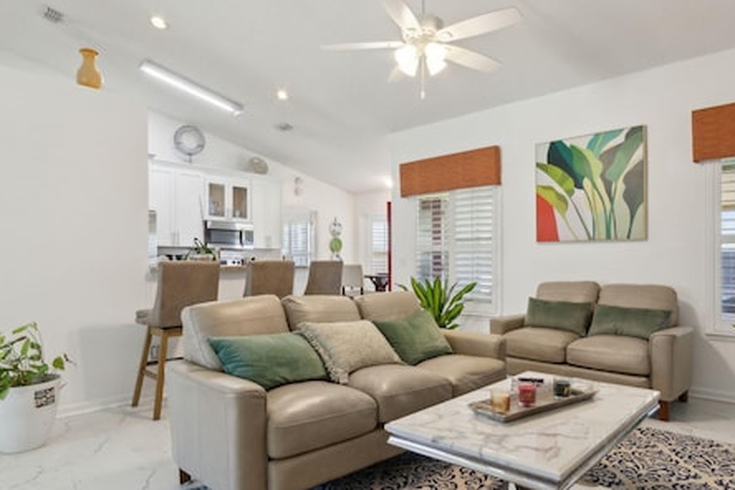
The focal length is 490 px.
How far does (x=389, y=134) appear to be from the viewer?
6007 millimetres

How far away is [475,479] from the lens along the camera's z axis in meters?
2.32

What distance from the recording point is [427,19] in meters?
2.48

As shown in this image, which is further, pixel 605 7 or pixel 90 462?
pixel 605 7

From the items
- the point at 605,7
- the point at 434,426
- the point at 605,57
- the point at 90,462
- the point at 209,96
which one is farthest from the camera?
the point at 209,96

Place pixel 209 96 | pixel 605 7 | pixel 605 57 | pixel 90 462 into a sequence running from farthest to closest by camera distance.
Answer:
pixel 209 96, pixel 605 57, pixel 605 7, pixel 90 462

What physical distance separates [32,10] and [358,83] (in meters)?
3.20

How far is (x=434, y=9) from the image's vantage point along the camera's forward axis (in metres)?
3.52

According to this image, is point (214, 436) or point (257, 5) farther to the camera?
point (257, 5)

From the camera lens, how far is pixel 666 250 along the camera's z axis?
150 inches

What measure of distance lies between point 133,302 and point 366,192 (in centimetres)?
592

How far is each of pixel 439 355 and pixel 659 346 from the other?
1.43m

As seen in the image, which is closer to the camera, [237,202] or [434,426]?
[434,426]

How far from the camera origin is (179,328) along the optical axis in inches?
136

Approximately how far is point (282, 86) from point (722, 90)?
4012mm

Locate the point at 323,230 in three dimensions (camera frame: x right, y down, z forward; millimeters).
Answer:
(-791, -254, 9034)

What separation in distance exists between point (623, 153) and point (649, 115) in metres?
0.35

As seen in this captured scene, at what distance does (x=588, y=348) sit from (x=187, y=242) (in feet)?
18.1

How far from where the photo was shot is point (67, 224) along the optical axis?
3.55 metres

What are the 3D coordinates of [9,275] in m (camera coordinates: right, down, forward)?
(-2.36, 0.20, 3.32)

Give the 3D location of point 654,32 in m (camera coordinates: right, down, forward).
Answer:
(2.05, -1.51, 3.42)

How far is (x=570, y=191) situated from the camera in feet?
14.3

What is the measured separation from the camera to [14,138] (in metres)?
3.36
